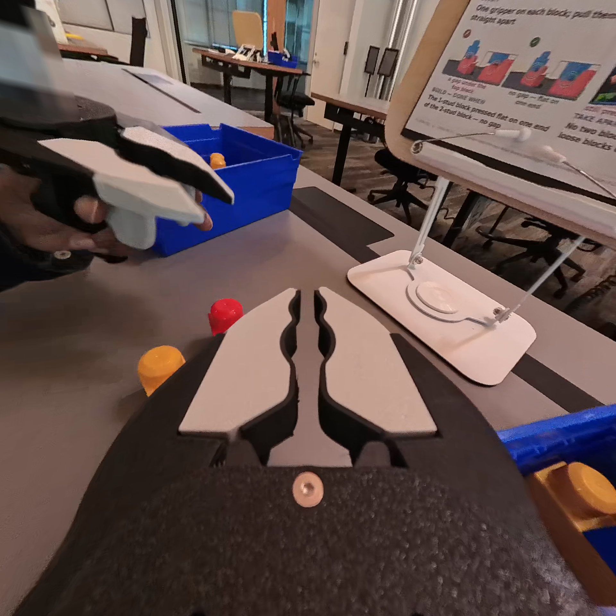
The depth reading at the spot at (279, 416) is 7.0 cm.
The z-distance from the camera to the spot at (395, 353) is 8.6 cm.
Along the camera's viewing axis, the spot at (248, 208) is 42.6 cm out.
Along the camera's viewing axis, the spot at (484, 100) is 24.7 cm out.
